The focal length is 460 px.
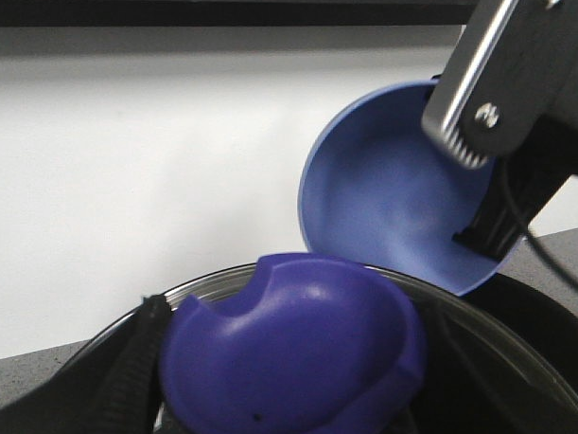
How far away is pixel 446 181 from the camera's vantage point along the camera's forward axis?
10.52 inches

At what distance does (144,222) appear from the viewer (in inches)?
18.05

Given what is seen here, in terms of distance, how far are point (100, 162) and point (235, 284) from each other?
0.298 metres

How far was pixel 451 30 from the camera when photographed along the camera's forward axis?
19.99 inches

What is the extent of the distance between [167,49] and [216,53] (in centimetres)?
4.3

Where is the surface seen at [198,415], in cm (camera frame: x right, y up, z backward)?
(-1.7, -3.7, -9.0)

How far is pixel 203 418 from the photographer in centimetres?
9.0

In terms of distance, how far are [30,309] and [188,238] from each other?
0.158 m

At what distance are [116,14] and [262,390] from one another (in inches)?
12.19

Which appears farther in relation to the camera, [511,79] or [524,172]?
[524,172]

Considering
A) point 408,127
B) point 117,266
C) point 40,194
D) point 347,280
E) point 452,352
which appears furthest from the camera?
point 117,266

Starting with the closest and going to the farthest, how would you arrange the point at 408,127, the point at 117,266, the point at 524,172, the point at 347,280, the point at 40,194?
the point at 347,280
the point at 524,172
the point at 408,127
the point at 40,194
the point at 117,266

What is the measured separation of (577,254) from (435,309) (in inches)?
25.70

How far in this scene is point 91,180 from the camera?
1.390 feet

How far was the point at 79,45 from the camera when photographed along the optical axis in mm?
379

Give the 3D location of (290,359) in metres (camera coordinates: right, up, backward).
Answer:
(0.000, -0.031, -0.103)

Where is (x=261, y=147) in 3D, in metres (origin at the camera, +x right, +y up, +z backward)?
(-0.028, 0.071, -0.475)

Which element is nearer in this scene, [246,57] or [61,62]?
[61,62]

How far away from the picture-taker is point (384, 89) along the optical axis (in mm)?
235

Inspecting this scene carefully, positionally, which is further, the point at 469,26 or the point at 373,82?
the point at 373,82

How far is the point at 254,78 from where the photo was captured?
1.461 ft

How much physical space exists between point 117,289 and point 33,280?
0.075 metres

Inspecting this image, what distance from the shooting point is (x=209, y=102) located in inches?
17.24
